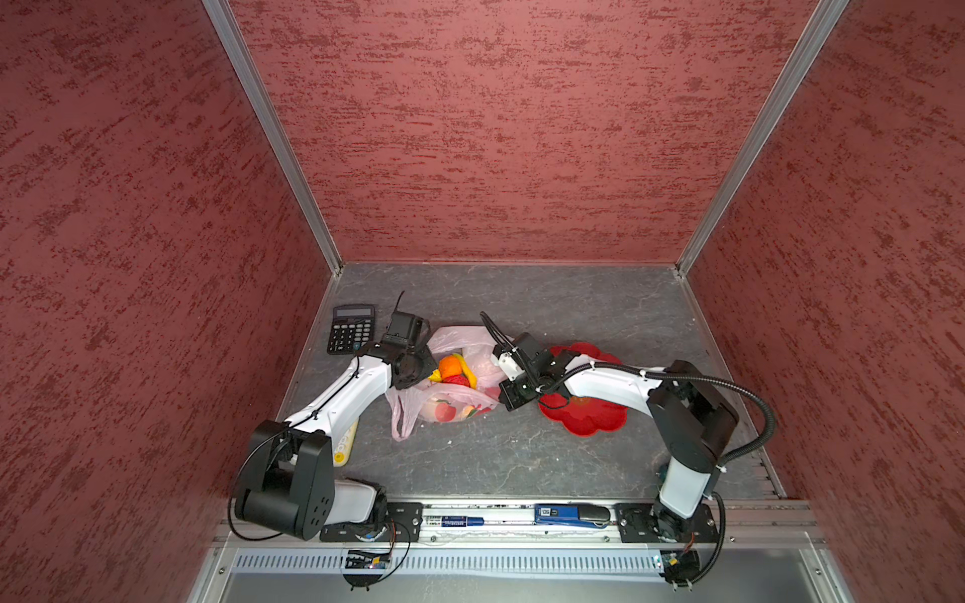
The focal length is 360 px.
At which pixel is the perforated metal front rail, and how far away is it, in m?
(405, 561), 0.715 m
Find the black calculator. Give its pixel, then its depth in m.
(353, 327), 1.042 m
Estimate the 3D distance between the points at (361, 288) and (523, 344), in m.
0.676
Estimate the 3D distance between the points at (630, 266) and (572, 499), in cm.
76.2
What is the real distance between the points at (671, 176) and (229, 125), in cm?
108.6
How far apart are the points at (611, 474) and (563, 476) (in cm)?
11.2
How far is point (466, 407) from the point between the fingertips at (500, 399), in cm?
8.6
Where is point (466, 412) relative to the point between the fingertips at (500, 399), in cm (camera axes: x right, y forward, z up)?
-8.3, -1.2, -2.8
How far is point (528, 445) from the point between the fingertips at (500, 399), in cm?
12.5
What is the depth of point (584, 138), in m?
0.926
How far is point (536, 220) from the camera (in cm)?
112.8
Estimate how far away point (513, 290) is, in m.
1.179
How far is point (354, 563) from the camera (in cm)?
73.4
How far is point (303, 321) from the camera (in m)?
1.091
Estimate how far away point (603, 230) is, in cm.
116.2
